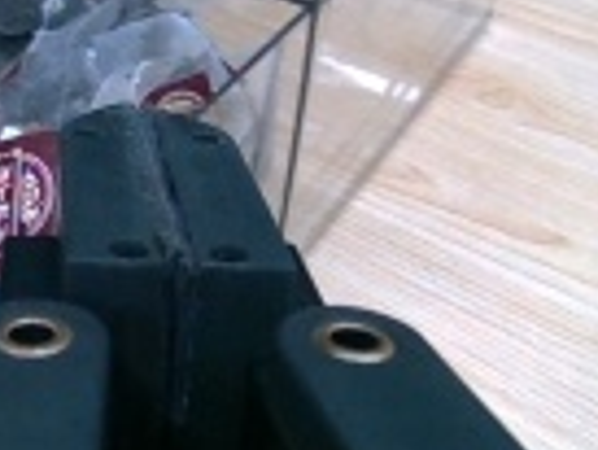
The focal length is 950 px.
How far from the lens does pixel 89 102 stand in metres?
0.206

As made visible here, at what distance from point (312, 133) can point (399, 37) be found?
2.21 inches

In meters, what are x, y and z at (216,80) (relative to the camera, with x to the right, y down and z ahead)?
(-0.020, -0.035, 0.230)

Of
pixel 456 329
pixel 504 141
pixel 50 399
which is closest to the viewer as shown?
pixel 50 399

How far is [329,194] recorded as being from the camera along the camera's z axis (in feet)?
1.028

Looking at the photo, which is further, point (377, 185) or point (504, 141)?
point (504, 141)

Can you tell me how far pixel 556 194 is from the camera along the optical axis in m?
0.353

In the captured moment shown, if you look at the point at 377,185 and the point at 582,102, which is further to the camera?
the point at 582,102

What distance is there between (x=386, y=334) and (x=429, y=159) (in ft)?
0.925

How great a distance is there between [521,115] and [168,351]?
12.37 inches

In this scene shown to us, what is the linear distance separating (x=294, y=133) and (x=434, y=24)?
0.349 ft

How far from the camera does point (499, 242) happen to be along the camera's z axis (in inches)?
13.15

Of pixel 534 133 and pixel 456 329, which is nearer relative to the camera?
pixel 456 329

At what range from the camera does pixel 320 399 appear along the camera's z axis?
72 millimetres

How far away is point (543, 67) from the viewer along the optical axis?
0.403 meters

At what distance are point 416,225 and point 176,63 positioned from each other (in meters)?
0.133

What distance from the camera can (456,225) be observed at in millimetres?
336

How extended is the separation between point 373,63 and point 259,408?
219 millimetres

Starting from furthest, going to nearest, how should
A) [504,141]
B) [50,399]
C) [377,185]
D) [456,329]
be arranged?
[504,141]
[377,185]
[456,329]
[50,399]

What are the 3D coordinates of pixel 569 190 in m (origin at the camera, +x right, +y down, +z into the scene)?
(0.089, -0.013, 0.355)

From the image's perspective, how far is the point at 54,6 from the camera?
242 millimetres

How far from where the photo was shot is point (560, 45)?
416 mm

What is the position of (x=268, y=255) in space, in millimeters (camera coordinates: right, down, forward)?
(-3, 3, 87)
